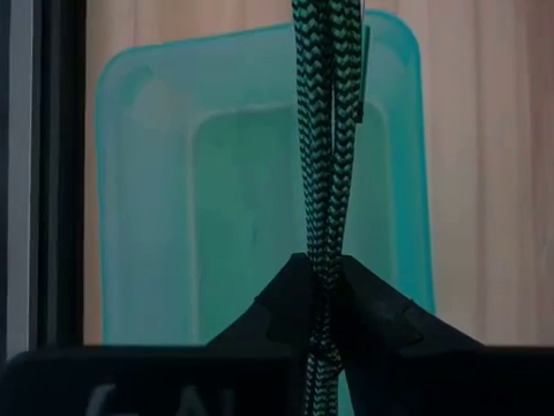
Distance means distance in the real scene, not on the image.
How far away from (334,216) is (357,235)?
0.102m

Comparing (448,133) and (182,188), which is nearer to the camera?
(448,133)

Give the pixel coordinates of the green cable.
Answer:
[324,127]

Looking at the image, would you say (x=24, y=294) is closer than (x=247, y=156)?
No

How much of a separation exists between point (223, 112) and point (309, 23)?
13.1cm

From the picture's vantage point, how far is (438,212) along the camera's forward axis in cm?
17.6

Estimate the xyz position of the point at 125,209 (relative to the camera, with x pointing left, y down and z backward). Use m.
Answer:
(0.086, 0.001, -0.217)

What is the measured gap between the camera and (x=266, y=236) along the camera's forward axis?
0.643 feet

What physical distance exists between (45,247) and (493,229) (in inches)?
9.39

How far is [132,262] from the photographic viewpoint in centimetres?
21.4

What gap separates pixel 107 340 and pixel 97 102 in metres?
0.138

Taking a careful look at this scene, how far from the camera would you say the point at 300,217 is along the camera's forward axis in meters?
0.192

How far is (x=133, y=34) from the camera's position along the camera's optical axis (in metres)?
0.222

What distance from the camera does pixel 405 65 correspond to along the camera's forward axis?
183 mm

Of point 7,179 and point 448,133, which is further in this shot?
point 7,179

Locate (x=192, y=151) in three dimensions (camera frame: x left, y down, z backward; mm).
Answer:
(47, -31, -209)

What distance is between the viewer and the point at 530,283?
0.539 ft

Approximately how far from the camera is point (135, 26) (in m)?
0.222
